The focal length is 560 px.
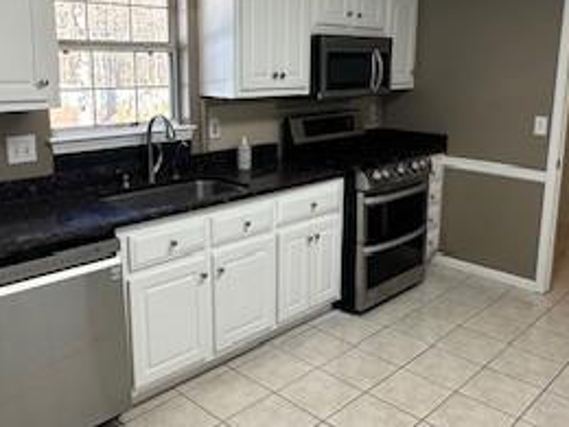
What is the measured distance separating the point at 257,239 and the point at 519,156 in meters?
2.06

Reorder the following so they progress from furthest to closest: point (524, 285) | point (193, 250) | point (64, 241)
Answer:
point (524, 285), point (193, 250), point (64, 241)

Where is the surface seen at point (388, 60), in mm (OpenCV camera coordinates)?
(764, -1128, 3959)

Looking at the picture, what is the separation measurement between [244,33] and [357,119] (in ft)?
4.69

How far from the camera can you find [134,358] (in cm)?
257

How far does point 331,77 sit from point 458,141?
3.98 feet

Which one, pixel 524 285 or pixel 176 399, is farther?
pixel 524 285

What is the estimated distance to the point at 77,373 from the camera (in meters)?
2.33

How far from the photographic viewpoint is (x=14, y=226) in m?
2.28

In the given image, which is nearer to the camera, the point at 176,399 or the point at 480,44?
the point at 176,399

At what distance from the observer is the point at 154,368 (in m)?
2.66

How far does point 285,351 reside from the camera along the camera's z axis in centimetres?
318

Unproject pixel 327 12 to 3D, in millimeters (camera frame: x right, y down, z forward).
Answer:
(277, -1287, 3437)

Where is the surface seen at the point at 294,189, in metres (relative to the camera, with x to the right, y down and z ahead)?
(0.06, -0.15, 3.08)

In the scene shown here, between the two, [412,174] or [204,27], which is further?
[412,174]

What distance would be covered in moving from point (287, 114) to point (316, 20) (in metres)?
0.67

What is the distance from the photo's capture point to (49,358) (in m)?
2.23

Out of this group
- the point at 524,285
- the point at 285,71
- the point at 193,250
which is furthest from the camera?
the point at 524,285

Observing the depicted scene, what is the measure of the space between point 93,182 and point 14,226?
2.13 ft

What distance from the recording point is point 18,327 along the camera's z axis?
2.12m

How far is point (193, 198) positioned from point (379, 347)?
53.7 inches

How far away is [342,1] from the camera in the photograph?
352 cm

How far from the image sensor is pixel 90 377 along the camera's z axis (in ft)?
7.80
